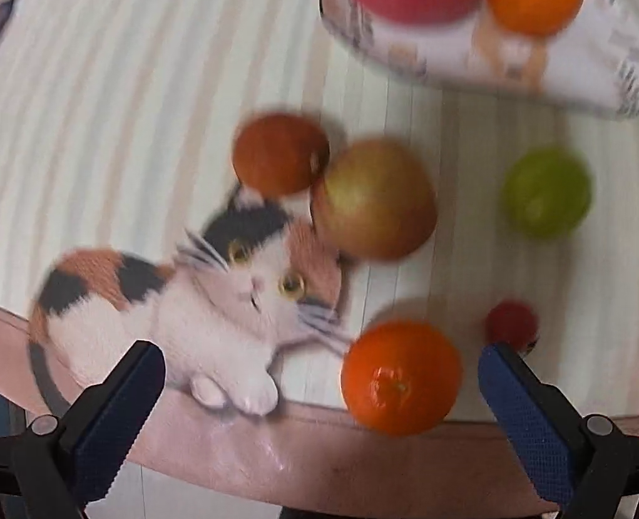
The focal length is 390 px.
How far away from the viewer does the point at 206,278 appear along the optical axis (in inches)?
8.97

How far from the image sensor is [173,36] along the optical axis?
254 millimetres

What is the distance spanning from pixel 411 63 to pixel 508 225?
118 millimetres

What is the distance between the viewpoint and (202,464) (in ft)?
0.715

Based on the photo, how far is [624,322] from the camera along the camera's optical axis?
0.189m

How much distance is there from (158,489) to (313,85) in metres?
1.203

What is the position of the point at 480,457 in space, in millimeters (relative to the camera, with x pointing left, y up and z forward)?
(-97, -121, 195)

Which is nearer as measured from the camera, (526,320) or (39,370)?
(526,320)

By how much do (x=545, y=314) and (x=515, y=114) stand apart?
12.7 centimetres

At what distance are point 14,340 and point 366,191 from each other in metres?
0.314

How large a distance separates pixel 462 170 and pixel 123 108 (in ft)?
0.817

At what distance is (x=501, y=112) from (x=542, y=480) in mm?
216

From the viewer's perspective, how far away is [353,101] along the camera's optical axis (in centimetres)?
22.6

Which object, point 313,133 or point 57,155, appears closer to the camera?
point 313,133

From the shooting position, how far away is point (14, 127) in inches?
10.76

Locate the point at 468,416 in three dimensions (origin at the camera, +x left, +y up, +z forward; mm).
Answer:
(-86, -93, 199)

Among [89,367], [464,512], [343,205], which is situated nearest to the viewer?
[343,205]

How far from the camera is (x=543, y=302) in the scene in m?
0.199

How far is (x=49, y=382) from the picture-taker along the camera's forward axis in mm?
240

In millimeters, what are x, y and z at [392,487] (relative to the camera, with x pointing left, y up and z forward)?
(-44, -139, 201)

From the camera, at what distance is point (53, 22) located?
0.938 feet

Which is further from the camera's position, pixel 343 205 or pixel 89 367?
pixel 89 367

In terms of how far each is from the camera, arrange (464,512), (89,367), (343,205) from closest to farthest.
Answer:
(343,205)
(464,512)
(89,367)
